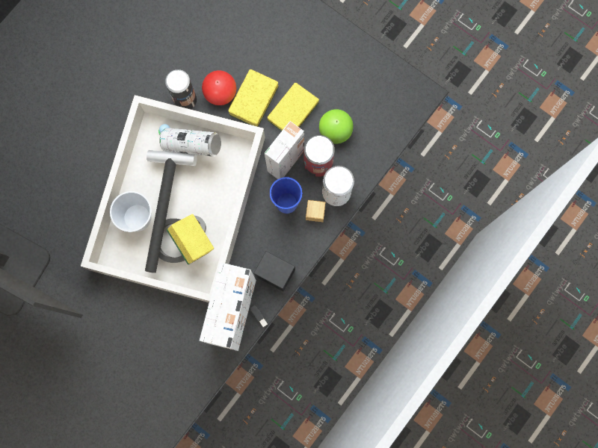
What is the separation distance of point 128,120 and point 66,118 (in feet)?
0.589

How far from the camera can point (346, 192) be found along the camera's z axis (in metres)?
1.795

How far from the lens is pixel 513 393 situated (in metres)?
2.767

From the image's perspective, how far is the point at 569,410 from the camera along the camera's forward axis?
2.757 meters

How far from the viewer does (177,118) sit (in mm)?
1924

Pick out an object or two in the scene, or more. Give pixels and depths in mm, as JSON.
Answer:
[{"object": "sponge", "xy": [253, 98], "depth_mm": 1925}]

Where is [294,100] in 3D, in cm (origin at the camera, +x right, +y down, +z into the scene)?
(-1.1, -28.5, 193.1)

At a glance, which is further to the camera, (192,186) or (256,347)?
(256,347)

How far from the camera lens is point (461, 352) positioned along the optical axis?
2.791 meters

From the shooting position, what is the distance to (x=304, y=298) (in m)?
2.825

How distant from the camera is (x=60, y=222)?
190.9 cm

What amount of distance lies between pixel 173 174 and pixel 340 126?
0.387 meters

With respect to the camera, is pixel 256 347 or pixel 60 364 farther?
pixel 256 347

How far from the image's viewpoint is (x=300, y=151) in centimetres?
189.4

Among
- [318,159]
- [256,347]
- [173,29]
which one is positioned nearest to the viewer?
[318,159]

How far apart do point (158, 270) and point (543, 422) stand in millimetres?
1516

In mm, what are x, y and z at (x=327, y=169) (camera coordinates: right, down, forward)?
(64, -123, 1877)

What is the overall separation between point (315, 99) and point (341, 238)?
994 millimetres
